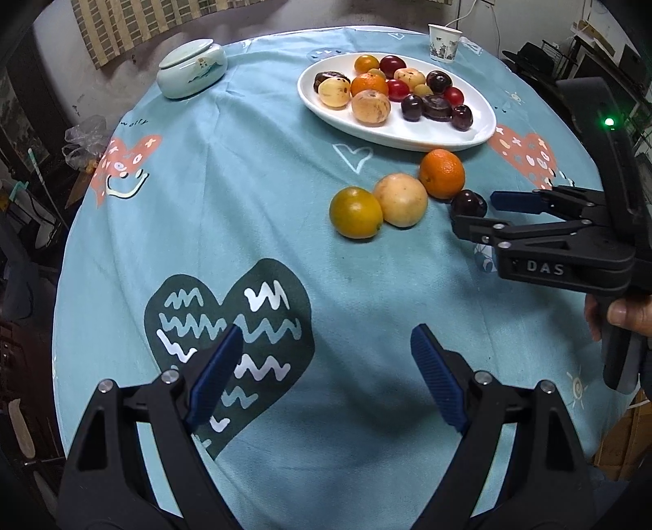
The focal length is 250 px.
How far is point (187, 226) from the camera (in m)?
0.205
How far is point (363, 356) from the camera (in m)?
0.158
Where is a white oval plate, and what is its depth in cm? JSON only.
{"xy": [435, 135], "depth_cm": 24.0}
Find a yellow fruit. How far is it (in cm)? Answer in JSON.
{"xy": [356, 214], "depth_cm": 17.3}
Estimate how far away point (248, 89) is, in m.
0.303
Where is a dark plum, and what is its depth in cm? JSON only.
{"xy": [413, 104], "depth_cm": 23.1}
